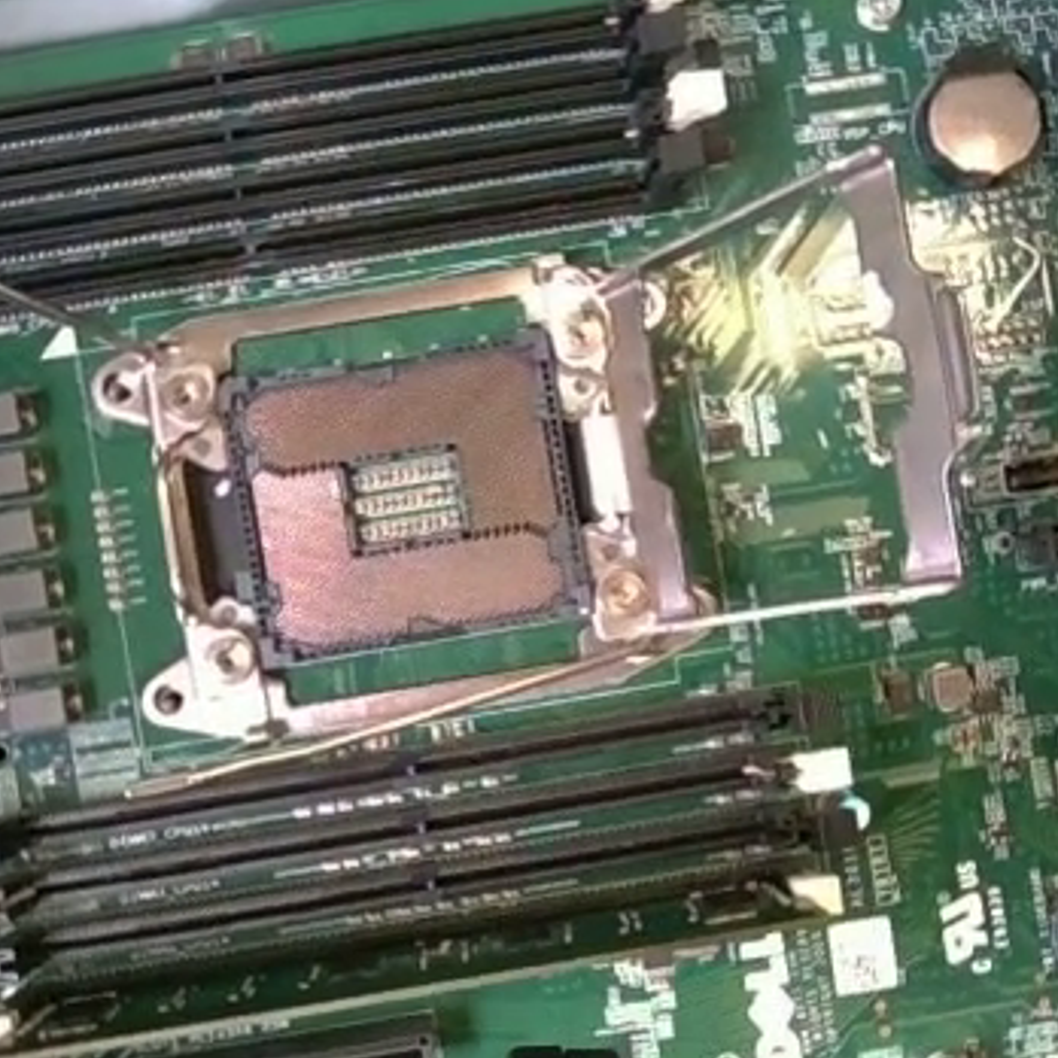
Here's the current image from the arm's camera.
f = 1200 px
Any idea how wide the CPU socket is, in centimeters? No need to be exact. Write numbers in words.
six centimetres
